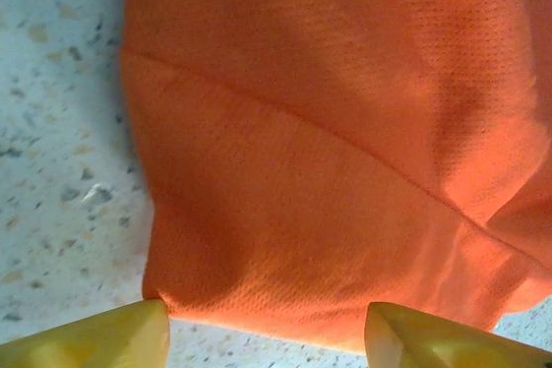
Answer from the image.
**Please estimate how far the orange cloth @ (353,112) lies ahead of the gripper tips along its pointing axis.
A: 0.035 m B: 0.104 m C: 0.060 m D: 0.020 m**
D

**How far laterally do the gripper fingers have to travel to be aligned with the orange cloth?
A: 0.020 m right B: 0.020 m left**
A

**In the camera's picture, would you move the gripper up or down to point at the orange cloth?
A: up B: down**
A

